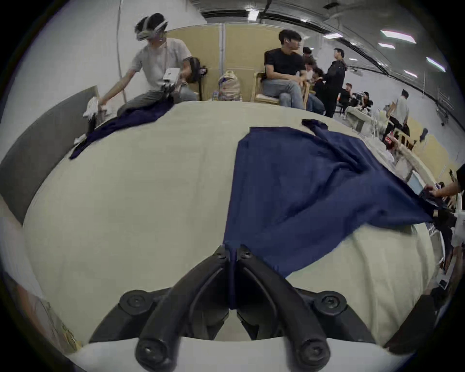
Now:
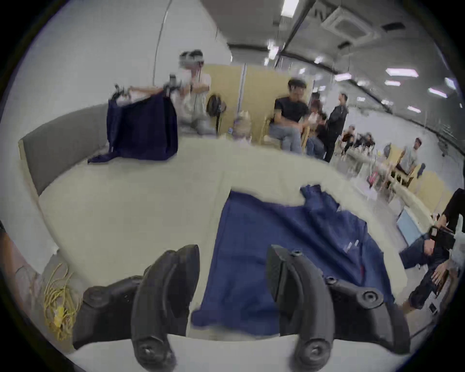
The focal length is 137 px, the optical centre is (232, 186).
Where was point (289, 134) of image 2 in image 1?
[286, 90]
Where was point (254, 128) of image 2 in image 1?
[243, 88]
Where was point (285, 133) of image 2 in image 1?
[282, 89]
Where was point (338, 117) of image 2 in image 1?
[336, 72]
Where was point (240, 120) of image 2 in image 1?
[225, 80]
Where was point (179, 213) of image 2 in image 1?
[132, 233]
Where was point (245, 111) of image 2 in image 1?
[230, 71]
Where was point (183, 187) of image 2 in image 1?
[142, 177]
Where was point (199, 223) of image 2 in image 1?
[167, 254]
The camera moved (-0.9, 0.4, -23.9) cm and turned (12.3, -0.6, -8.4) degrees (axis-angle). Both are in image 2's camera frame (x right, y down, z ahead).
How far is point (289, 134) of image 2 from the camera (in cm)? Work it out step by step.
Same point in image 1: (286, 90)
Lens distortion: too large to triangulate
Depth ≈ 135.2 cm
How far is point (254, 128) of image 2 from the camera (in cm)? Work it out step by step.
Same point in image 1: (243, 88)
Lens distortion: too large to triangulate
Depth ≈ 196.3 cm
